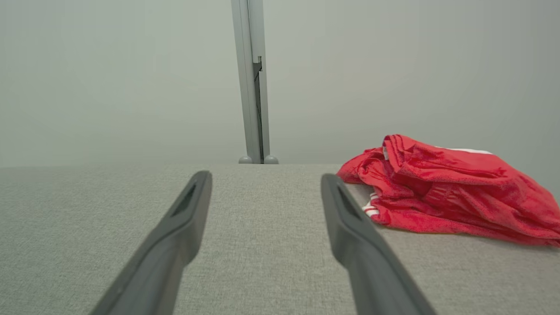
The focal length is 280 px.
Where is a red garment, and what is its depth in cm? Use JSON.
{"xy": [451, 191], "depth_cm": 27.6}
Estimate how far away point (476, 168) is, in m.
0.28
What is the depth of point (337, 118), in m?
0.71
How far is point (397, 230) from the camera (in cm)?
29.5
